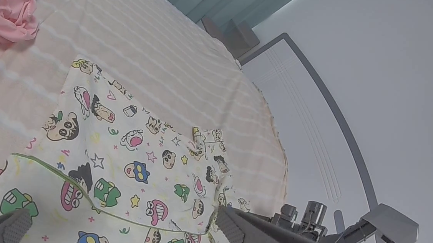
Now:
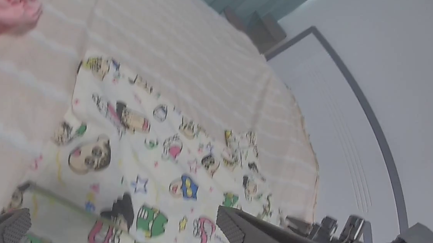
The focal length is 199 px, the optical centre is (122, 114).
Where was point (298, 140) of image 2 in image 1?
[265, 137]
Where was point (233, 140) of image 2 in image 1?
[199, 135]
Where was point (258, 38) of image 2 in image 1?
[233, 44]
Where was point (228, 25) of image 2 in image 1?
[204, 34]
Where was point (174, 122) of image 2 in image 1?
[141, 120]
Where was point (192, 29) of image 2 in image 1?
[167, 39]
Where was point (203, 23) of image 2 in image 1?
[179, 33]
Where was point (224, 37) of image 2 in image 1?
[198, 46]
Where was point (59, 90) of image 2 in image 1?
[52, 93]
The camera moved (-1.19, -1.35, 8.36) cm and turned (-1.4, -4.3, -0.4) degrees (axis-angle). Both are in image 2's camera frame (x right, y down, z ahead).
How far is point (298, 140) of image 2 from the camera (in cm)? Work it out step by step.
Same point in image 1: (265, 137)
Lens distortion: too large to triangulate
Depth ≈ 57.8 cm
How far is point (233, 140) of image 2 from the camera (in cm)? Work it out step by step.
Same point in image 1: (199, 135)
Lens distortion: too large to triangulate
Depth ≈ 44.9 cm
